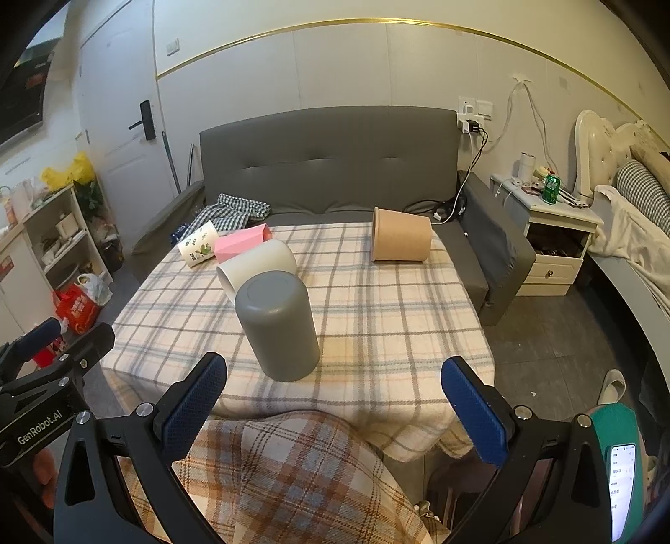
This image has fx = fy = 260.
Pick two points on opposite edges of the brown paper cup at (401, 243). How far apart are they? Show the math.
True span ≈ 7.3 cm
Edge pixels: (400, 260), (403, 213)
Apparent span = sqrt((403 - 400)^2 + (260 - 213)^2) = 47 px
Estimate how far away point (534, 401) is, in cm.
60.5
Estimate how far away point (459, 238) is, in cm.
84.8
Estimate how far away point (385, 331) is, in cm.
30.5
